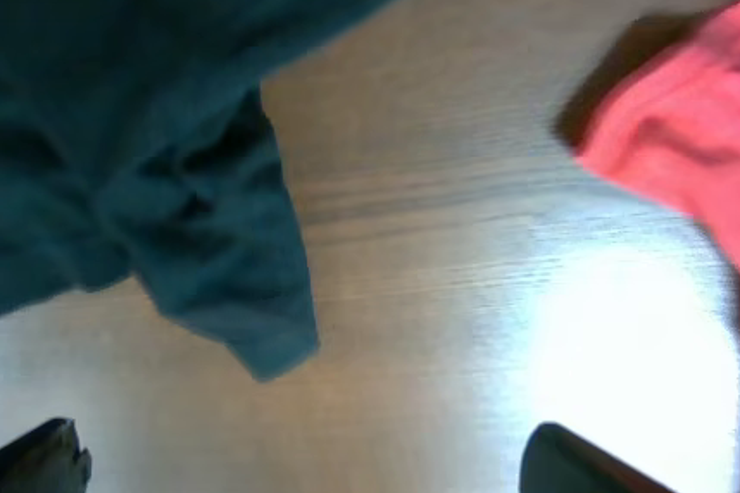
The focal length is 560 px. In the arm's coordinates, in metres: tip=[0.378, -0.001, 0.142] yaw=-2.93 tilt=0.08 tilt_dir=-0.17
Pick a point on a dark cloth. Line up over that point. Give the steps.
Dark cloth: pixel (18, 143)
Going straight down, the gripper lands at: (330, 191)
Error right in the image ~ -0.129 m
Error up in the image ~ 0.018 m
Image right, in the arm's axes = (cos(yaw), sin(yaw)) = (cos(-2.93), sin(-2.93)) = (-0.978, -0.210)
Image up, in the arm's axes = (-sin(yaw), cos(yaw)) = (0.210, -0.978)
Move = error right * image right + error up * image up = -0.129 * (-0.978, -0.210) + 0.018 * (0.210, -0.978) = (0.130, 0.009) m
New position = tip + move = (0.378, -0.001) + (0.130, 0.009) = (0.508, 0.008) m
Distance to move = sqrt(0.130**2 + 0.009**2) = 0.130 m
Lined up already (within 0.02 m)? 0.130 >= 0.02, so no
